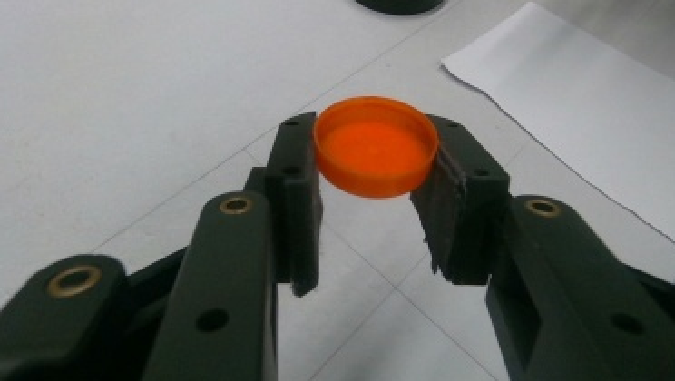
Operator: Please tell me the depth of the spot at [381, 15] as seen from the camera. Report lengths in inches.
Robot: approximately 10 in
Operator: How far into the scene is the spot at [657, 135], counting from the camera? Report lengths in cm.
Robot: approximately 20 cm
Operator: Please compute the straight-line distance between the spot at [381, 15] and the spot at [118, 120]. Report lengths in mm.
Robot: approximately 162 mm
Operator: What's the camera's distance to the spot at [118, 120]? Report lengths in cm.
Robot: approximately 19 cm
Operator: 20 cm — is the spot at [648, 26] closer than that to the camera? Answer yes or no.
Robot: no
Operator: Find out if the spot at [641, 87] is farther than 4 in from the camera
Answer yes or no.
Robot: yes
